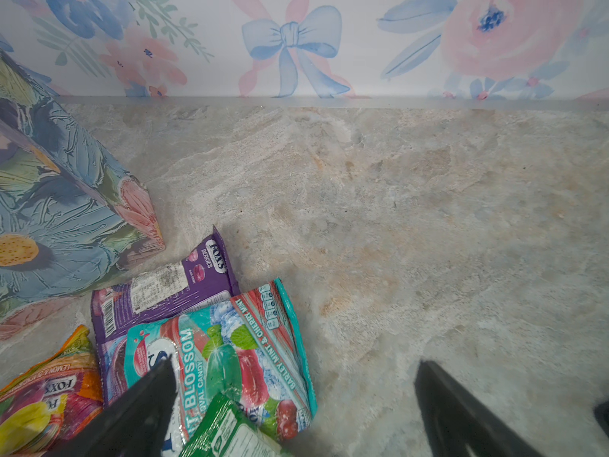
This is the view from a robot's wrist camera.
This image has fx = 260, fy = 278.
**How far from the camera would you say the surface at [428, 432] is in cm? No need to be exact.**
9 cm.

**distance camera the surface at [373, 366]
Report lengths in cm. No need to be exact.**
25 cm.

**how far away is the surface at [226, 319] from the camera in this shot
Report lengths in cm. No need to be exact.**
24 cm.

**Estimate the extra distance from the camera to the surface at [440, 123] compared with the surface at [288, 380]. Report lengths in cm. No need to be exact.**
14 cm.

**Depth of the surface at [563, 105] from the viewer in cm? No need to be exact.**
38 cm.

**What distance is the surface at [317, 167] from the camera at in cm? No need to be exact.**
35 cm.

